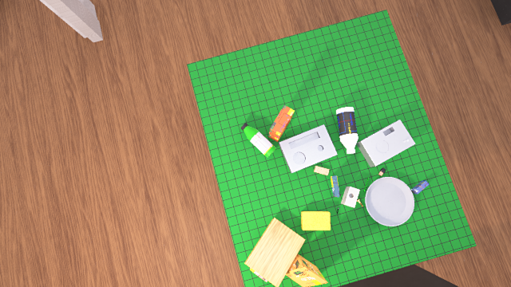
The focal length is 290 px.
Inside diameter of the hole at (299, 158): 4.7 centimetres
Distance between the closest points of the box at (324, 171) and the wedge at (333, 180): 1.2 centimetres
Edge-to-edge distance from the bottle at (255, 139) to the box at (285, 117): 1.4 centimetres
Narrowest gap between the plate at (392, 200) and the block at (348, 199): 3.4 centimetres
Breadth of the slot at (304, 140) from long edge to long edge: 2.5 centimetres
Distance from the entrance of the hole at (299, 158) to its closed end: 1.8 centimetres
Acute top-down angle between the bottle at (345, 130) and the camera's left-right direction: 84 deg
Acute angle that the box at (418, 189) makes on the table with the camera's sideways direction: 38 deg
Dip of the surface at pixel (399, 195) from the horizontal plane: 1 deg
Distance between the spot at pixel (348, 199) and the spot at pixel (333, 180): 8.3 centimetres
